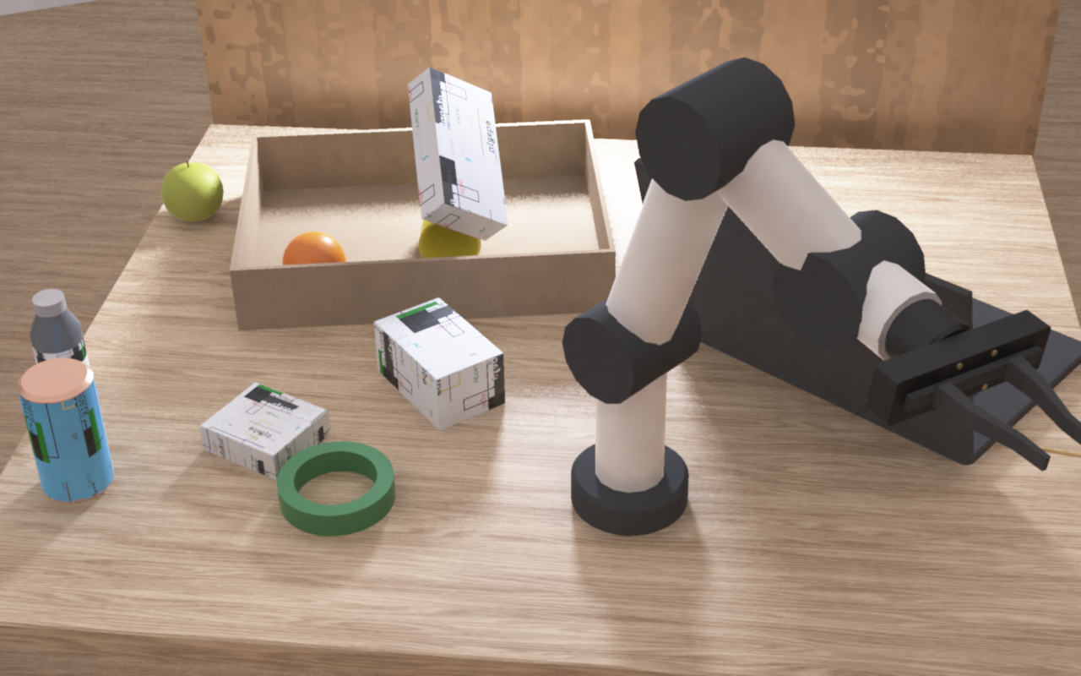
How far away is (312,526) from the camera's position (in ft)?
4.76

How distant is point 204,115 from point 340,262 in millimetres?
2581

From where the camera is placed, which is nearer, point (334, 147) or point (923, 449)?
point (923, 449)

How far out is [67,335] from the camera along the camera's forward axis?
61.78 inches

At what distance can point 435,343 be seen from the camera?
1.59 meters

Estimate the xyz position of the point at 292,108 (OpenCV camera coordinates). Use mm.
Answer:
(-325, -301, 2141)

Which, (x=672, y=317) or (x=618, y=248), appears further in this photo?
(x=618, y=248)

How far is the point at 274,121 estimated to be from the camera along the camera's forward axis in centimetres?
215.5

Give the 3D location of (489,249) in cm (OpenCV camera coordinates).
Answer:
(-5.8, -10.0, 184.6)

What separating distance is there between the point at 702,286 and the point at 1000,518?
366mm

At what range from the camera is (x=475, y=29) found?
2.05 m

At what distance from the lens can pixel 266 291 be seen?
170.1 cm

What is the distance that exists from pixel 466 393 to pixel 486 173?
0.30 meters

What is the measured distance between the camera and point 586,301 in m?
1.73

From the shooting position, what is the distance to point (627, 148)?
2045 millimetres

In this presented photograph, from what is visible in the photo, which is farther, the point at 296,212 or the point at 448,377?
the point at 296,212

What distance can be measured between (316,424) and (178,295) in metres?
0.32

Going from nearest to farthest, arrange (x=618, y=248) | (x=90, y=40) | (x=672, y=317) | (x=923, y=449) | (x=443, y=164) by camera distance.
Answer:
(x=672, y=317) < (x=923, y=449) < (x=443, y=164) < (x=618, y=248) < (x=90, y=40)

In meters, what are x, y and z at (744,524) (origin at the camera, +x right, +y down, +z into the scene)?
(0.182, 0.166, 1.459)

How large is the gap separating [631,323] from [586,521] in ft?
0.72

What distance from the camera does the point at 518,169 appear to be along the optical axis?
197.3 cm

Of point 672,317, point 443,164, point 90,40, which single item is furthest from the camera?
point 90,40

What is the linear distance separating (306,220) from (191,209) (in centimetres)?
13.2
